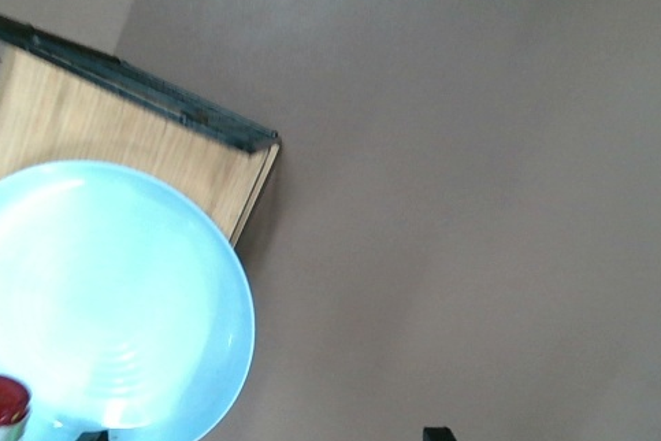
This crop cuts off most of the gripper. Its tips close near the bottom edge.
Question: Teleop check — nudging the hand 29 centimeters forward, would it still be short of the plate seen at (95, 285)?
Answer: no

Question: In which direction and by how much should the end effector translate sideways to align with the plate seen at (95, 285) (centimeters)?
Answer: 10.7 centimeters to the left, more or less.

